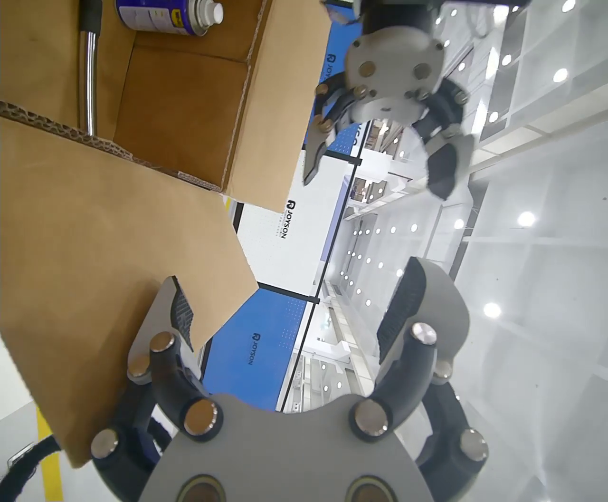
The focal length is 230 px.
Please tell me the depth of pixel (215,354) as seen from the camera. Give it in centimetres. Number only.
257.1
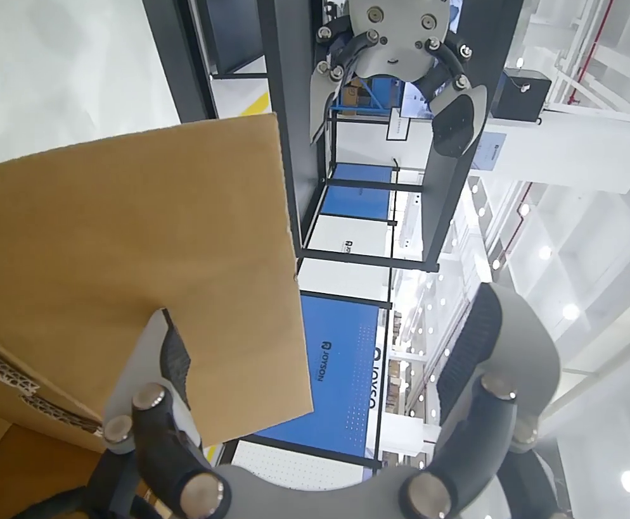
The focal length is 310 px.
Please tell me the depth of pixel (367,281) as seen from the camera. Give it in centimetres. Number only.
313.2
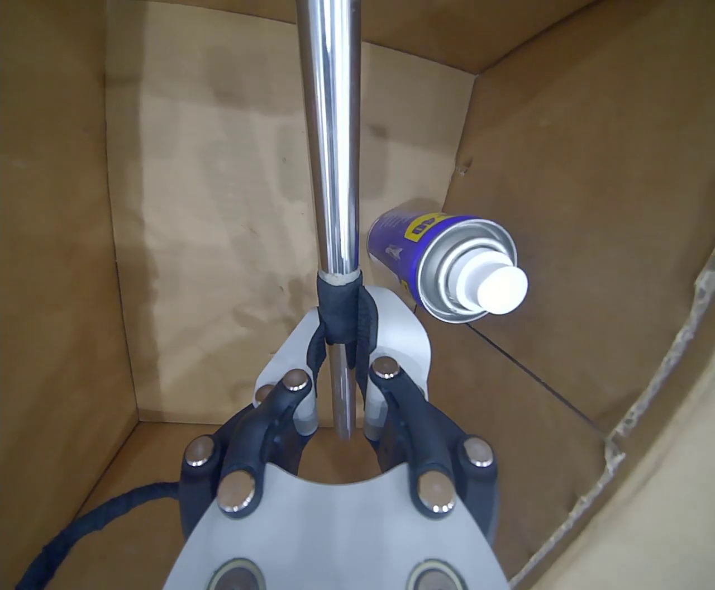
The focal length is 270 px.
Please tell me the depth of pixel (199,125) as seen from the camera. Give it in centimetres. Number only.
15.2
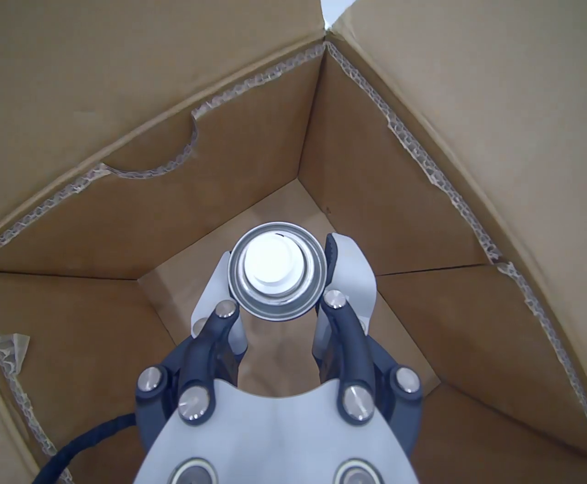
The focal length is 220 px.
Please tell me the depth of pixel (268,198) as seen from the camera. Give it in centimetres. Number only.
26.1
